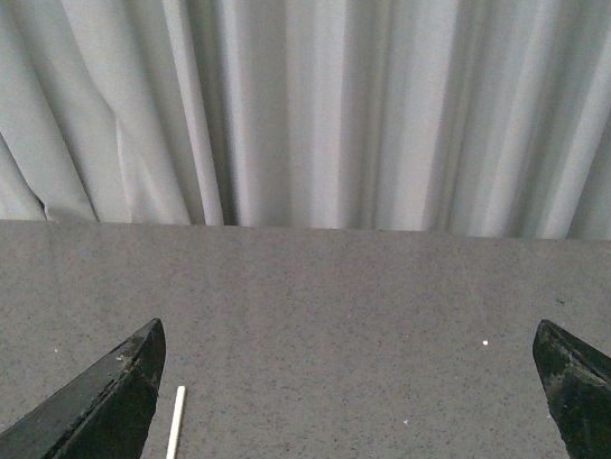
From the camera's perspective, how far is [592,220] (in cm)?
69.5

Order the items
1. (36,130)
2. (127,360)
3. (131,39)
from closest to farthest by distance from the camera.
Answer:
(127,360)
(131,39)
(36,130)

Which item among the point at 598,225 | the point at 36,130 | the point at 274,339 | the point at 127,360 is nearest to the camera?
the point at 127,360

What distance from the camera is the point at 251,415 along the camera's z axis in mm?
410

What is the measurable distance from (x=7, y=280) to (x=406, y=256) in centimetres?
54.6

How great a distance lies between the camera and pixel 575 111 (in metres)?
0.597

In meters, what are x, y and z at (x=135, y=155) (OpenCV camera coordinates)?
(-0.253, -0.110, 0.659)

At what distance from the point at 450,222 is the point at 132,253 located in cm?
50.9

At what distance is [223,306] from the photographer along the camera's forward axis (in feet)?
1.785

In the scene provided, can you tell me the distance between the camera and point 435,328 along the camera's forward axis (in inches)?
20.11

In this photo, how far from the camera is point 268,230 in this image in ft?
2.306

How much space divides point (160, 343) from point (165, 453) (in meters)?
0.338

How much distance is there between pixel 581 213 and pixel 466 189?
7.07 inches

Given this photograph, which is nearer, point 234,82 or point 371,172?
point 234,82

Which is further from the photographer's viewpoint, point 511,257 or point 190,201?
point 190,201

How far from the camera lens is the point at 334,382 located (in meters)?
0.444

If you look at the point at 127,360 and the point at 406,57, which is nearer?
the point at 127,360

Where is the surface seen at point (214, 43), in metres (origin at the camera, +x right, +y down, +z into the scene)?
(-0.124, -0.254, 0.606)

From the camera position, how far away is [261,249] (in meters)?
0.655

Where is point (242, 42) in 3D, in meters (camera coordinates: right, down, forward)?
(-0.081, -0.242, 0.575)

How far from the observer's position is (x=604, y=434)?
79 mm

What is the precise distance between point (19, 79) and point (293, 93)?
1.196ft

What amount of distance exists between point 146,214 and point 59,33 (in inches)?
11.01
